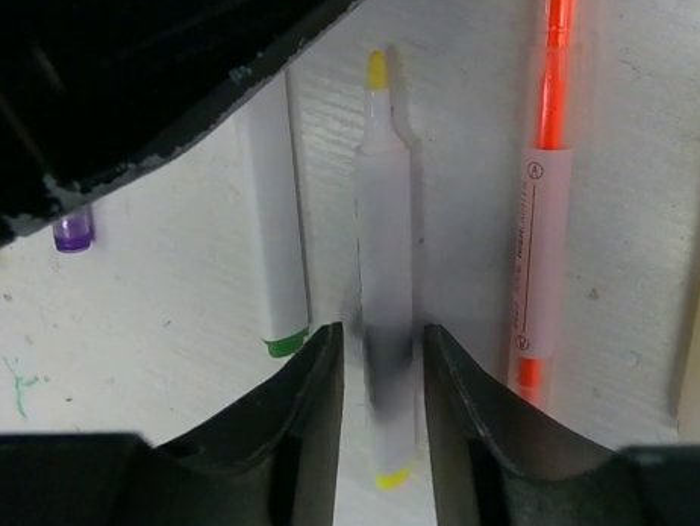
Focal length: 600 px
Comparing the yellow-tipped pen at (x=384, y=194) with the spot at pixel (x=581, y=446), the object at greater depth is the yellow-tipped pen at (x=384, y=194).
Measured point to point, the orange pen at (x=546, y=167) and the spot at pixel (x=40, y=264) are 6 inches apart.
The orange pen at (x=546, y=167) sits 5 inches from the camera.
The spot at pixel (x=391, y=385) has a depth from the camera of 6 inches.
The vector from the spot at pixel (x=215, y=241) to the yellow-tipped pen at (x=384, y=194) has a length of 2 inches.
